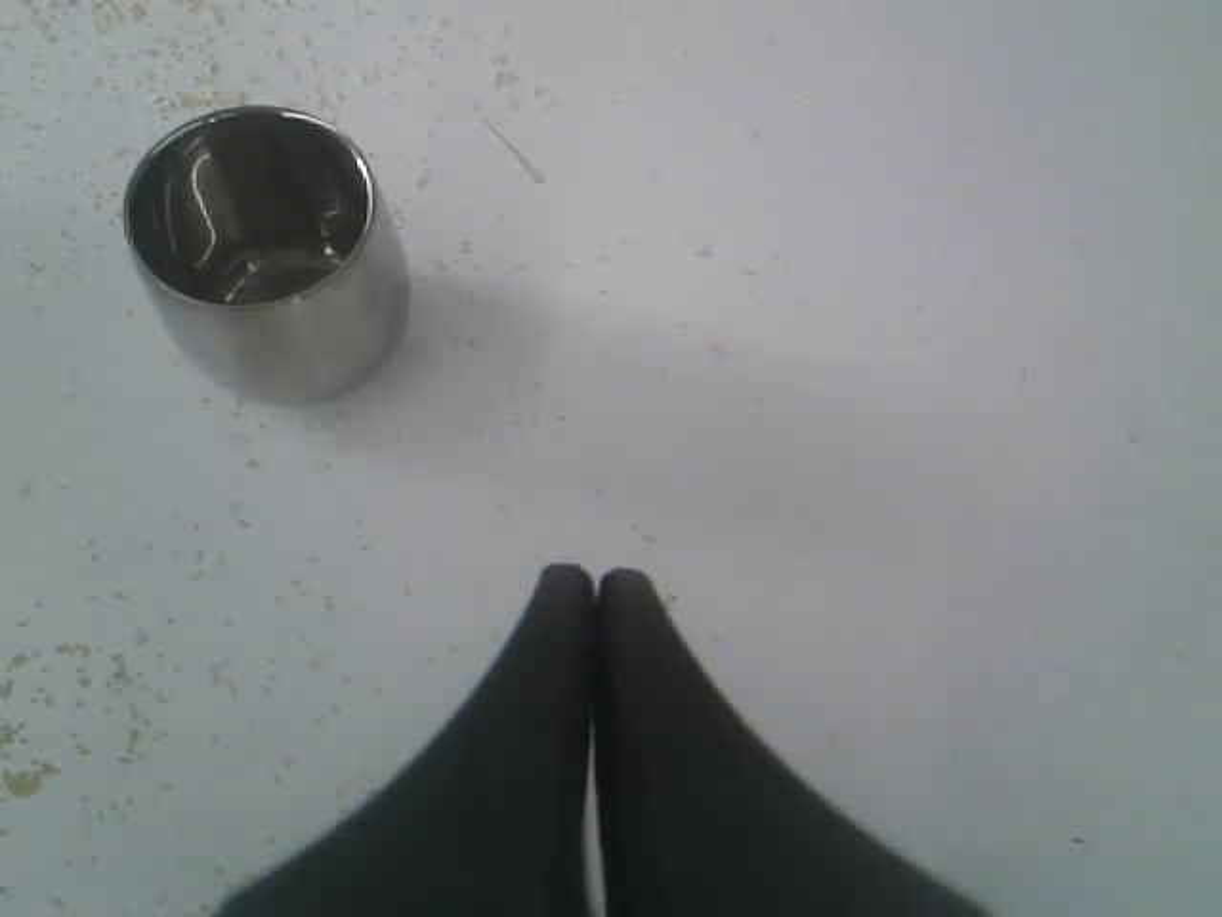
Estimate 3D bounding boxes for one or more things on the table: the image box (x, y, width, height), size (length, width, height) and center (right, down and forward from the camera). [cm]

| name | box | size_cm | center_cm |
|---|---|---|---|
| silver metal cup | [124, 107, 287, 298] | [7.3, 7.0, 8.0] | [-10.5, -5.7, 30.6] |

